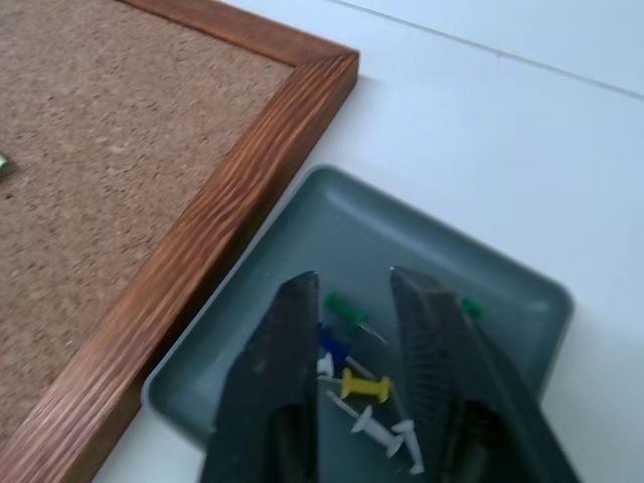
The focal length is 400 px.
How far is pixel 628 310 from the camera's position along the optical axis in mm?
130

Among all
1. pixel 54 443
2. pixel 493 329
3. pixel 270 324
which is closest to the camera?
pixel 270 324

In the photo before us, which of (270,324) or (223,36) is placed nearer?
(270,324)

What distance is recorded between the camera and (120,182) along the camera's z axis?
133 mm

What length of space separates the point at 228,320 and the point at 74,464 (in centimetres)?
5.1

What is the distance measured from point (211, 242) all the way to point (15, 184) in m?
0.071

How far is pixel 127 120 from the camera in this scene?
14.4 cm

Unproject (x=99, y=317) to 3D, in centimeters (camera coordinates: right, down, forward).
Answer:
(-6.3, 2.2, 11.4)

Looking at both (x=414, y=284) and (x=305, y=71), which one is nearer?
(x=414, y=284)

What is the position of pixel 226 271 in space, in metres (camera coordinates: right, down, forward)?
(-0.029, 0.009, 0.126)

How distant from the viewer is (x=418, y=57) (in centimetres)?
18.4

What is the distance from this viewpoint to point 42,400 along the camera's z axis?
0.103 meters

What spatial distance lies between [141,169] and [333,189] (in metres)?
0.066

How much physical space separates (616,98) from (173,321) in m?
0.204

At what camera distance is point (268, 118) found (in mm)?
143

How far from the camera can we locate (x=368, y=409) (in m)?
0.111

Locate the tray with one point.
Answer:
(523, 301)

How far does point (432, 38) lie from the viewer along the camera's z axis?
19.0cm
